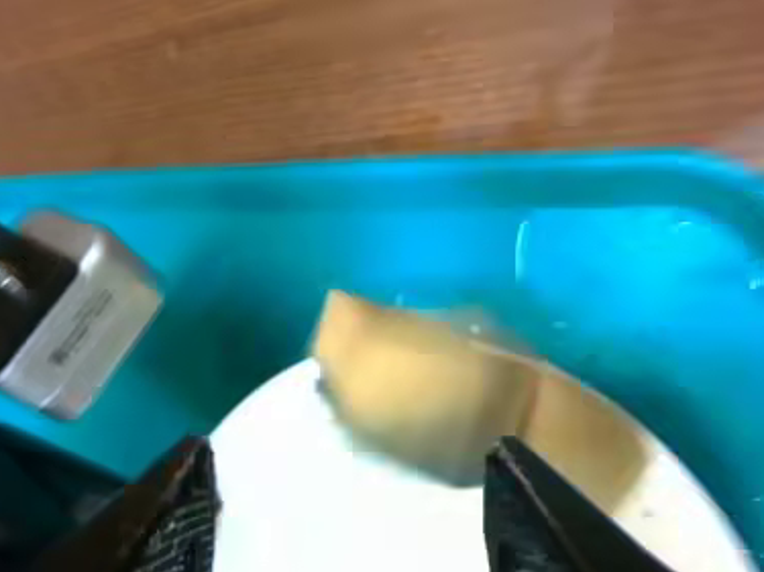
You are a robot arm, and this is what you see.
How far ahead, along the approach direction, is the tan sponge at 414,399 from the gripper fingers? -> The forward distance from the fingertips along the gripper's pointing direction to the tan sponge at 414,399 is 7.2 centimeters.
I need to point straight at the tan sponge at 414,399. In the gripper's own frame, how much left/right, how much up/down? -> The alignment correction needed for the tan sponge at 414,399 in the gripper frame is 1.8 centimeters right and 4.5 centimeters down.
